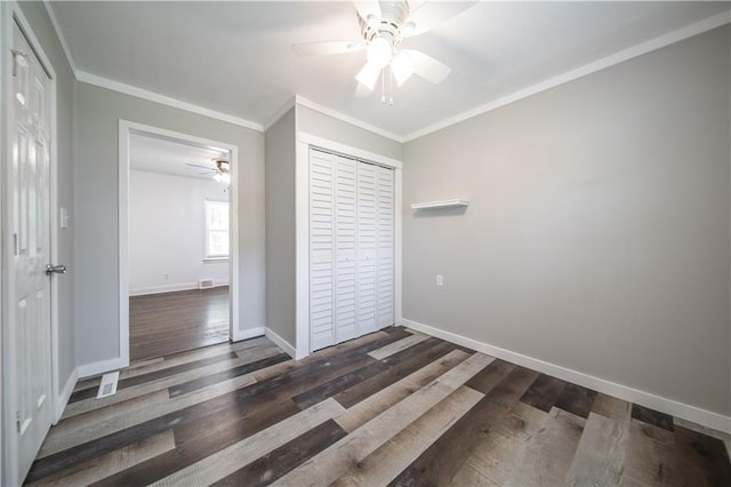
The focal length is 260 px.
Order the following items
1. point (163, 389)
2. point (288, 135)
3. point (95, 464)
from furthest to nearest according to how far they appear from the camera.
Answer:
point (288, 135) > point (163, 389) > point (95, 464)

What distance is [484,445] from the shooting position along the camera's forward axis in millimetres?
1480

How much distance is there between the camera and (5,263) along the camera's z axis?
1.05 m

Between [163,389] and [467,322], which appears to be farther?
[467,322]

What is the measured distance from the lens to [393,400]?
73.7 inches

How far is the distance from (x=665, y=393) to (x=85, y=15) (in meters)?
4.33

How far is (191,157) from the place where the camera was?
4469 mm

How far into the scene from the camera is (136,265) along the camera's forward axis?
209 inches

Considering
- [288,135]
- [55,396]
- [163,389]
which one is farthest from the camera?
[288,135]

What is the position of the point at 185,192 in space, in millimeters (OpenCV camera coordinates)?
(-4013, -1134, 5895)

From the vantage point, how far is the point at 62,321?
1785 mm

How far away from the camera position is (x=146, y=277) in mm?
5406

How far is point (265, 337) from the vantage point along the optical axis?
3.00 metres

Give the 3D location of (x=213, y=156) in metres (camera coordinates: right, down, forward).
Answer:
(-2.56, -1.47, 4.44)

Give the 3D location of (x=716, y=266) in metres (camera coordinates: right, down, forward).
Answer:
(2.10, 0.14, 1.58)

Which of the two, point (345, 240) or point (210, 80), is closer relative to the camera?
point (210, 80)

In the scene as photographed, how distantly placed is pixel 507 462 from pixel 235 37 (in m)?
2.97

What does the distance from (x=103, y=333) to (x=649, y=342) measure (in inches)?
163

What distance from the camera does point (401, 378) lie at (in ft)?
7.08

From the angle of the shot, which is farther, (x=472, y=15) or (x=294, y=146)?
(x=294, y=146)

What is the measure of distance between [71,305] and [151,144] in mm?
2859

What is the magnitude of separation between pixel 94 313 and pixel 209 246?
170 inches

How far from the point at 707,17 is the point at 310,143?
2769 mm
